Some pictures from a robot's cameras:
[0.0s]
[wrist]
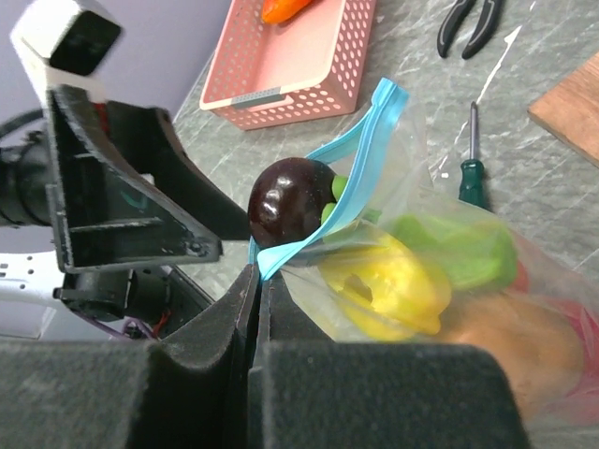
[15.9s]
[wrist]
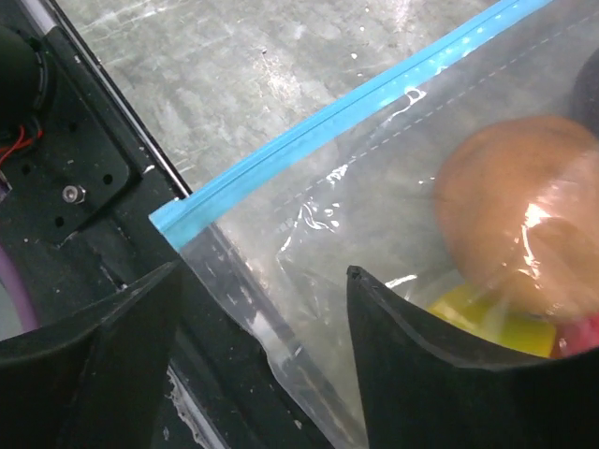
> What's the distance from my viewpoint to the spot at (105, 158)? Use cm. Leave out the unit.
23.0
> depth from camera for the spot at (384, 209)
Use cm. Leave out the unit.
21.6
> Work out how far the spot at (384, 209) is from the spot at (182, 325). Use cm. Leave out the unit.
12.9
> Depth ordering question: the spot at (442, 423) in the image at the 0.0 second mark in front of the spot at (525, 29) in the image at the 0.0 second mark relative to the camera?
Yes
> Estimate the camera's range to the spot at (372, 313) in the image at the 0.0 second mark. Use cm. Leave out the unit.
21.2
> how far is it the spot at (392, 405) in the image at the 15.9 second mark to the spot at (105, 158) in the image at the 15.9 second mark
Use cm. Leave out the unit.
20.9
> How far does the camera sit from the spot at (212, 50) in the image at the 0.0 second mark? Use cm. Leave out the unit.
80.7
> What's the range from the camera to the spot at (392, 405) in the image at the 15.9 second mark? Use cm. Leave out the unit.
9.0
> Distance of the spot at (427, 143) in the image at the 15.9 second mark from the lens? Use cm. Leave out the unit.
21.4
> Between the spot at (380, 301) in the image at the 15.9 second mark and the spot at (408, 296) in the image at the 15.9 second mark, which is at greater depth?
spot at (408, 296) in the image at the 15.9 second mark
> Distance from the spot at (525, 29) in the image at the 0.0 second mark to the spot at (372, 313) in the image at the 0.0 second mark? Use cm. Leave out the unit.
37.7
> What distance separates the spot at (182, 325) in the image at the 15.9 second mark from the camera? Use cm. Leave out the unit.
22.7
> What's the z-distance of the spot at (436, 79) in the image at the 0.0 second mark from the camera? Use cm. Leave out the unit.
46.0
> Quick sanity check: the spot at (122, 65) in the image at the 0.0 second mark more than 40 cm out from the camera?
Yes
